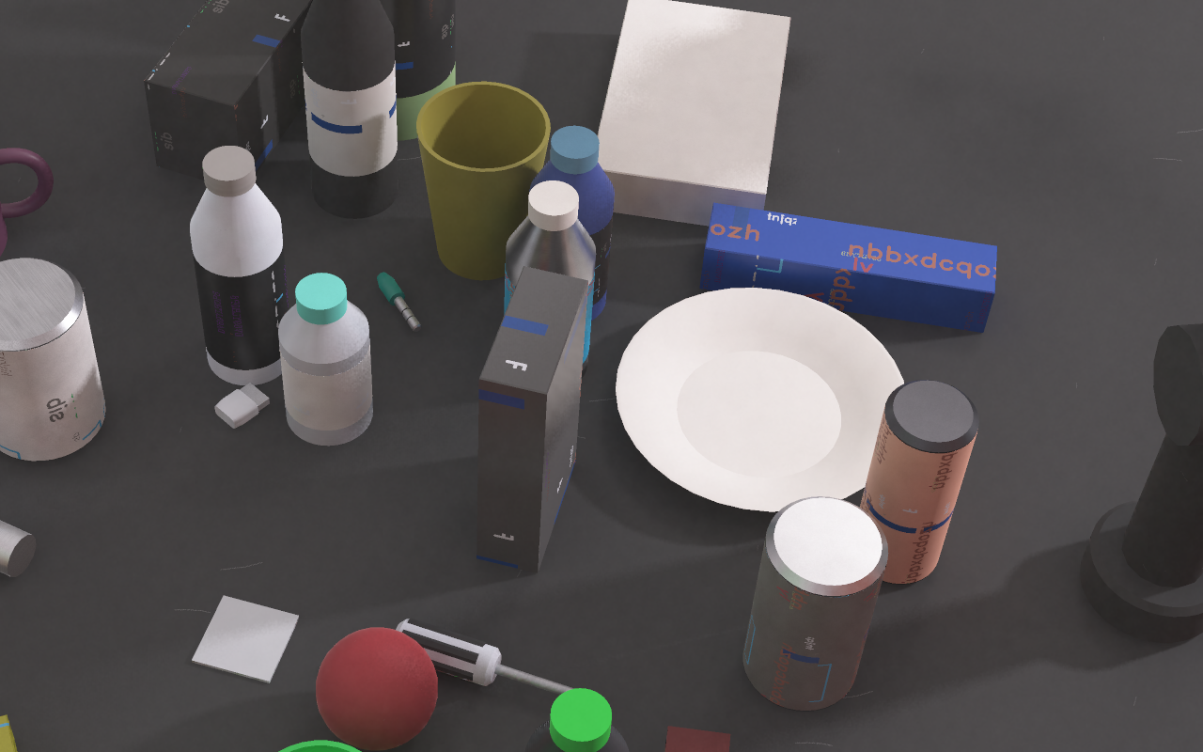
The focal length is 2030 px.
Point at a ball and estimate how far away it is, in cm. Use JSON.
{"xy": [376, 688], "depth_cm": 107.9}
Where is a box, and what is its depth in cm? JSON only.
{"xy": [692, 109], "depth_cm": 143.1}
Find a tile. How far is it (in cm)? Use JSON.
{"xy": [245, 639], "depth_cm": 116.5}
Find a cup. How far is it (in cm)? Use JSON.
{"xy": [479, 195], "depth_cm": 129.0}
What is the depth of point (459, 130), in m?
1.34
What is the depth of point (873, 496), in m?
1.17
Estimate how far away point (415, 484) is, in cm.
124.8
